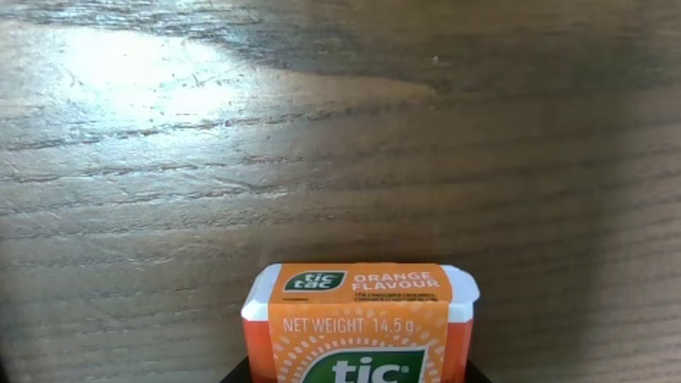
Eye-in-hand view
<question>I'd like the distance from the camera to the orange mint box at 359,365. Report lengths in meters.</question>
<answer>0.072 m</answer>
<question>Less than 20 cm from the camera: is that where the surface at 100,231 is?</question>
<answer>yes</answer>
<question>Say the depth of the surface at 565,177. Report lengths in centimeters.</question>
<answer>8.8 cm</answer>
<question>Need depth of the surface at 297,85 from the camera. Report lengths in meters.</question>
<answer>0.079 m</answer>
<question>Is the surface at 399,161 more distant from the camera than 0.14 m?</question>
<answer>no</answer>
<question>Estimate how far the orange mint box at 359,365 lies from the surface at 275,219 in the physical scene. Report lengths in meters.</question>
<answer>0.030 m</answer>
